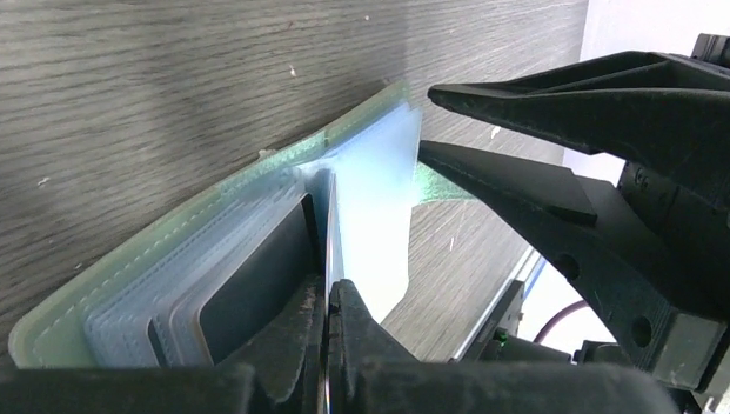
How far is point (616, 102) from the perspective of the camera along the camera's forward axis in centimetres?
13.9

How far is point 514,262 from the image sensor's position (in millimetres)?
483

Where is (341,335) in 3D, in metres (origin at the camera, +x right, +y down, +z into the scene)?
(-0.005, 0.024, 0.095)

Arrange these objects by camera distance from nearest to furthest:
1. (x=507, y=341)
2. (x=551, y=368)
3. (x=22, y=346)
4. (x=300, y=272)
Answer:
1. (x=551, y=368)
2. (x=22, y=346)
3. (x=300, y=272)
4. (x=507, y=341)

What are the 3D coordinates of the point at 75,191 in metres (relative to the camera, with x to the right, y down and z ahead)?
(-0.057, -0.003, 0.096)

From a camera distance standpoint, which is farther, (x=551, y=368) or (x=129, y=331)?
(x=129, y=331)

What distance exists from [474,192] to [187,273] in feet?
0.359

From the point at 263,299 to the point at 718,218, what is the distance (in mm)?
115

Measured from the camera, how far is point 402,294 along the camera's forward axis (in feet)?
0.768

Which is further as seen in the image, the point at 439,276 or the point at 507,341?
the point at 507,341

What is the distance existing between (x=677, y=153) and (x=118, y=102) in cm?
12.5

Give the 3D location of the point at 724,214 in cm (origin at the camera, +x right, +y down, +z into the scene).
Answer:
(8.8, 0.2, 12.9)

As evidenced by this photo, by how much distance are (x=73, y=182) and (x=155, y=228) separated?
2.2 centimetres

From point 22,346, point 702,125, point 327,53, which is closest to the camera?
point 22,346

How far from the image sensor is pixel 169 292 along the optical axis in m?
0.107

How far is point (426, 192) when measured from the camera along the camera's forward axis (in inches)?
9.08

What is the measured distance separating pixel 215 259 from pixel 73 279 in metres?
0.030

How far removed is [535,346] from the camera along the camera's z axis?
1.370ft

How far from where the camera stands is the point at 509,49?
0.329 meters

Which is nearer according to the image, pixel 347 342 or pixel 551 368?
pixel 551 368

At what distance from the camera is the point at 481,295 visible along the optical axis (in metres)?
0.397

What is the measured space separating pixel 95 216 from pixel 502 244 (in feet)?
1.195

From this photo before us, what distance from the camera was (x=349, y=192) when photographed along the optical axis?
17.1 cm
